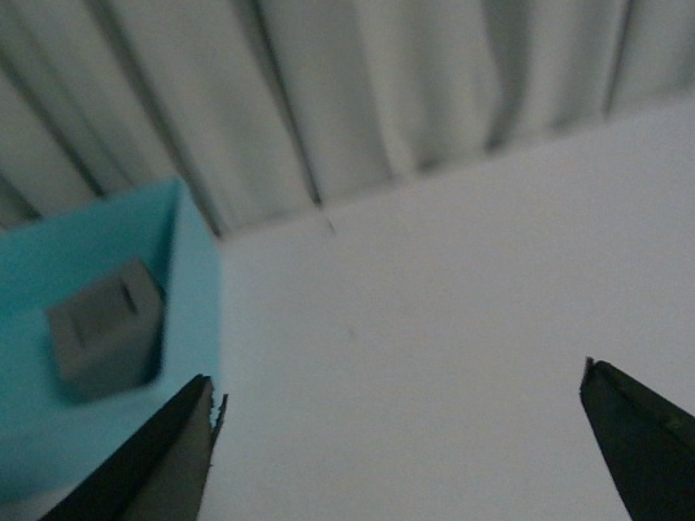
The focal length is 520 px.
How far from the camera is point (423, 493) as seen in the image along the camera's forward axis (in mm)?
330

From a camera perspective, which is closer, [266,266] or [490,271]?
[490,271]

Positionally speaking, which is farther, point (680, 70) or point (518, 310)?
point (680, 70)

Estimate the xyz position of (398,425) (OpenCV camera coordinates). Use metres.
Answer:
(0.036, 0.115, 0.360)

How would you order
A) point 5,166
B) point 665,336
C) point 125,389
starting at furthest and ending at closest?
point 5,166
point 125,389
point 665,336

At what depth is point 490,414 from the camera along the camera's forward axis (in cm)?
35.2

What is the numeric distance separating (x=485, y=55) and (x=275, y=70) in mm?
213

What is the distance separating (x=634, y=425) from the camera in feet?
0.273

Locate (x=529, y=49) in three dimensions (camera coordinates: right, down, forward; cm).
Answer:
(18.0, -20.8, 51.3)

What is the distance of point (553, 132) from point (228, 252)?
33.3 cm

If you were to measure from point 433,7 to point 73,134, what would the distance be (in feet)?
1.104

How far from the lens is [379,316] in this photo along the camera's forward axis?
41.9 cm

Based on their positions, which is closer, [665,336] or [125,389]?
[665,336]

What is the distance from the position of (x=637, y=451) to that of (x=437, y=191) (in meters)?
0.418

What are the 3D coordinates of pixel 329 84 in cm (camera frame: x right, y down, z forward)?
(-1.6, -16.3, 48.1)

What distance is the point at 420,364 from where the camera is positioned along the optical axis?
15.15 inches

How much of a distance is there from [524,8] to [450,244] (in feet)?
0.765

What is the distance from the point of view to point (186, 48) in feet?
1.377

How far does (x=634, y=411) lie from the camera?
0.083 meters

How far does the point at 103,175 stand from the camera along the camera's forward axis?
481 millimetres

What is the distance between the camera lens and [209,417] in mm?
95

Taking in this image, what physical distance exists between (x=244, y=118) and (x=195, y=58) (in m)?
0.074

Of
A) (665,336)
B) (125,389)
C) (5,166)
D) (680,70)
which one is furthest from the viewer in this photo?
(680,70)
